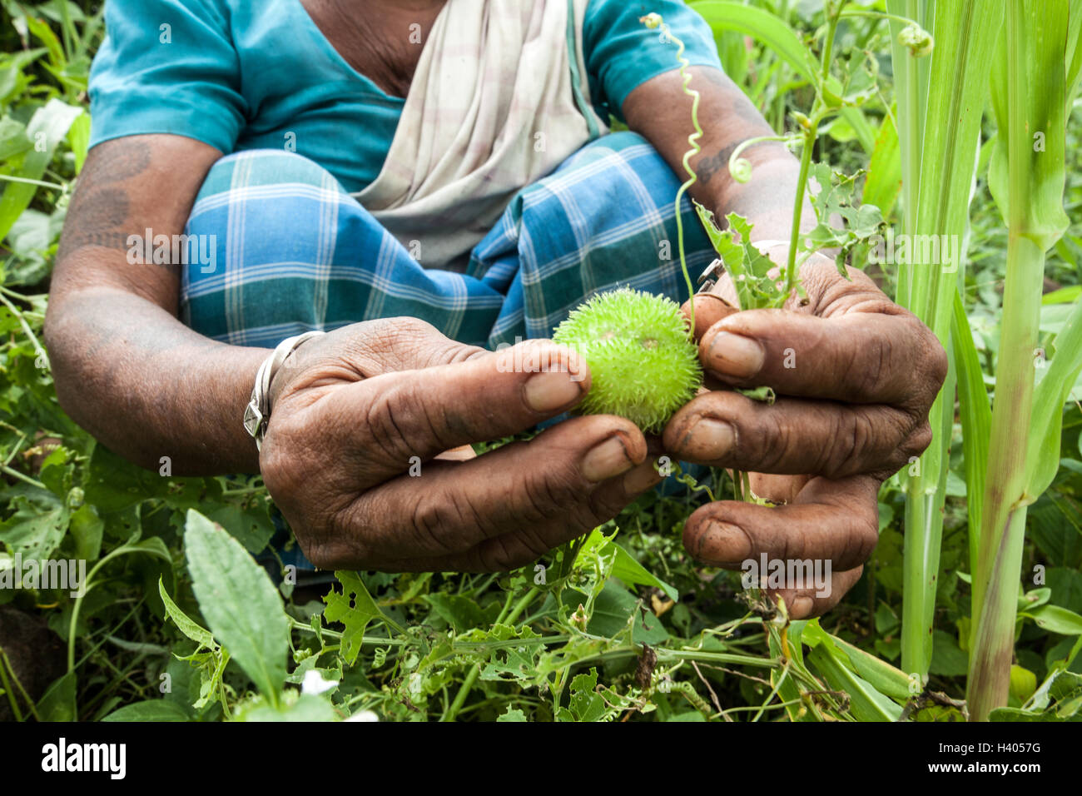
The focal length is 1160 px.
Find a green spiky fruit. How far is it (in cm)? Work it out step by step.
Position in the image: (633, 356)
Edges: (591, 298), (674, 411)
Apparent span = sqrt((674 - 591)**2 + (411 - 298)**2) = 140 px
Actual span ~ 5.0 cm
Depth = focal length * actual span / apparent span = 1160 * 5.0 / 140 = 41.4 cm
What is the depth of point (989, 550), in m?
0.493
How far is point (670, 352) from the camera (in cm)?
41.0
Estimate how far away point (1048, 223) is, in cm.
46.0
